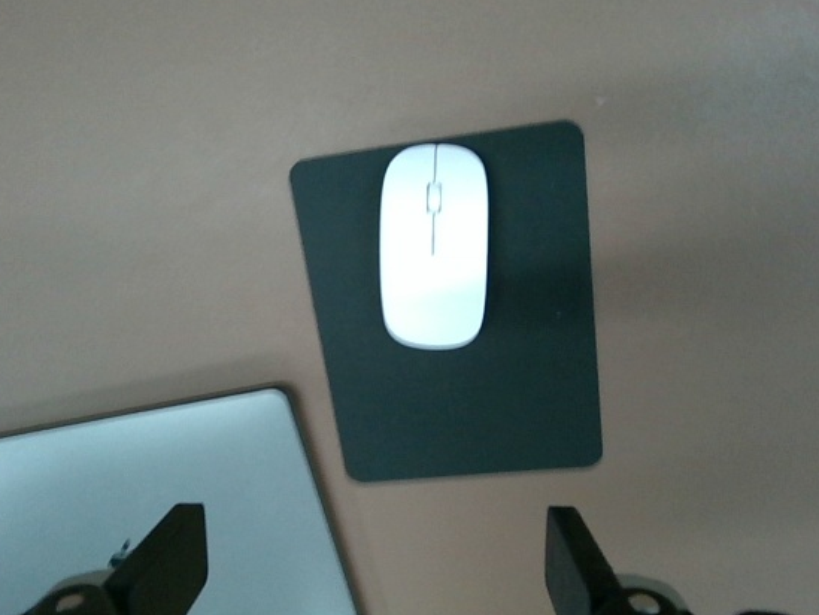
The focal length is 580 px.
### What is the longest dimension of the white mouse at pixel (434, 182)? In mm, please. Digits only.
114

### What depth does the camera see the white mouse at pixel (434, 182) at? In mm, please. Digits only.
308

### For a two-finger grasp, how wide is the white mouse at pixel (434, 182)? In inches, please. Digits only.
2.3

